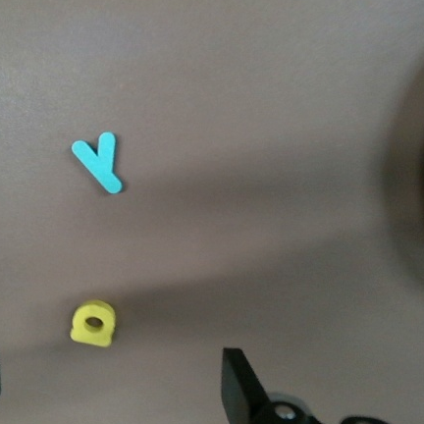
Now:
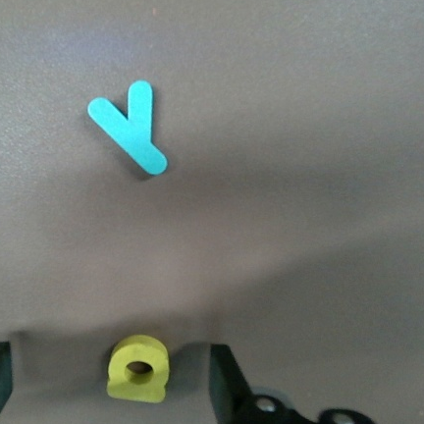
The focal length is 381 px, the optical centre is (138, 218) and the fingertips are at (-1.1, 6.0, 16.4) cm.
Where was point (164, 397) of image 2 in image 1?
[110, 343]
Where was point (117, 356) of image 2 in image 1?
[79, 313]
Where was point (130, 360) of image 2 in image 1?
[88, 316]
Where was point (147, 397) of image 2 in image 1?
[98, 342]
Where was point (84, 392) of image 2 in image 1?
[55, 336]
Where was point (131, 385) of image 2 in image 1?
[87, 333]
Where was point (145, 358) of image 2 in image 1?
[99, 315]
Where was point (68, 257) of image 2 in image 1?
[51, 243]
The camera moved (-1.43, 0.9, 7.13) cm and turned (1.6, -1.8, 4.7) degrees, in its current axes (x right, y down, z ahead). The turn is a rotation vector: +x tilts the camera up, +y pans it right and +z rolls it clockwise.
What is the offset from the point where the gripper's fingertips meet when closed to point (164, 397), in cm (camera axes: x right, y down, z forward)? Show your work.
In image 1: (110, 343)
Lens distortion: small
With the camera's turn undone = (110, 343) rotated by (-1.6, 1.8, -4.7) degrees = (133, 356)
Parallax in y = 356 - 397 = -41 px
Pixels from centre = 356 - 218 = 138 px
Depth = (focal length * move down - pixels from centre * move ahead) / parallax = (381 * 0.9 - 138 * 7.13) / (-41) = (342.9 - 983.94) / (-41) = -641.04 / (-41) = 15.6 cm
Right of the camera = (x - centre x) * depth / focal length = (164 - 138) * 15.6 / 381 = 1.1 cm
Down from the camera = (y - centre y) * depth / focal length = (397 - 218) * 15.6 / 381 = 7.3 cm
Offset = (right, down, depth) - fingertips = (1.1, 7.3, 15.6) - (-1.1, 6.0, 16.4) = (2.2, 1.3, -0.8) cm
Between the fingers? maybe
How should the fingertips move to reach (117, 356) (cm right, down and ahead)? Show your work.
In image 1: (79, 313)
Lens distortion: small
With the camera's turn undone = (79, 313) rotated by (-1.6, 1.8, -4.7) degrees = (99, 328)
Parallax in y = 328 - 356 = -28 px
Pixels from centre = 328 - 218 = 110 px
Depth = (focal length * move down - pixels from centre * move ahead) / parallax = (381 * 0.9 - 110 * 7.13) / (-28) = (342.9 - 784.3) / (-28) = -441.4 / (-28) = 15.8 cm
Right of the camera = (x - centre x) * depth / focal length = (117 - 138) * 15.8 / 381 = -0.9 cm
Down from the camera = (y - centre y) * depth / focal length = (356 - 218) * 15.8 / 381 = 5.7 cm
Offset = (right, down, depth) - fingertips = (-0.9, 5.7, 15.8) - (-1.1, 6.0, 16.4) = (0.2, -0.3, -0.6) cm
Between the fingers? yes
